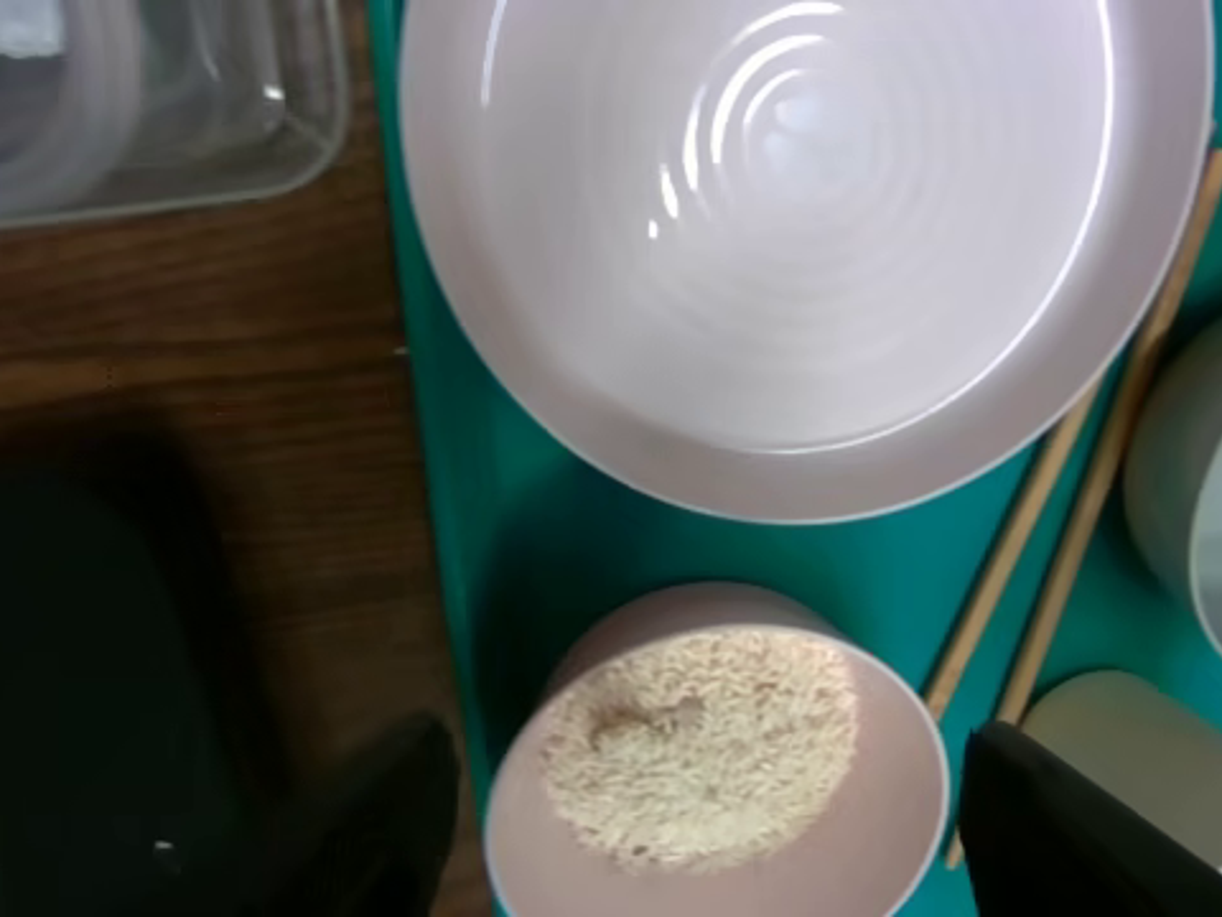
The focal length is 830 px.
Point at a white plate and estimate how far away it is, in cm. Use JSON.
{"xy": [803, 217], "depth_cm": 20.7}
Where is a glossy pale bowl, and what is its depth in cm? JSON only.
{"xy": [849, 869], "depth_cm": 24.3}
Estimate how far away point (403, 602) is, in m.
0.231
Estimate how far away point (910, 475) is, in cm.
22.3
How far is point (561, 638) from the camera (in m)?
0.239
